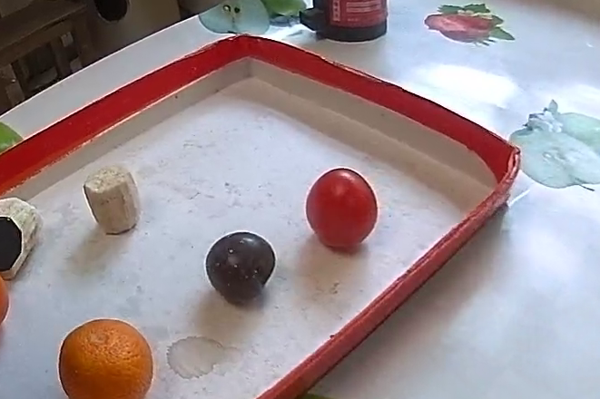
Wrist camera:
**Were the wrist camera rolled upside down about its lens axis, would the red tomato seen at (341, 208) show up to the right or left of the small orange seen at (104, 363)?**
Left

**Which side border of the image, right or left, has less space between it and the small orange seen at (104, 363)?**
Left

